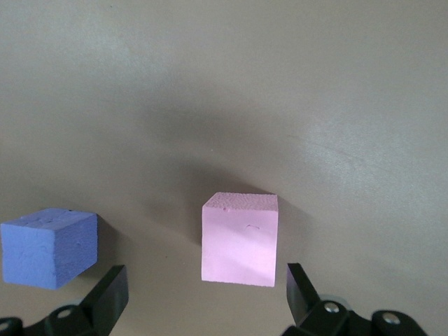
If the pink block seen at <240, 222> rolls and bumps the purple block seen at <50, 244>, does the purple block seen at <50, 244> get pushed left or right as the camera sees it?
left
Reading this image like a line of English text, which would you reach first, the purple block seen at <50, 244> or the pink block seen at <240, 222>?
the purple block
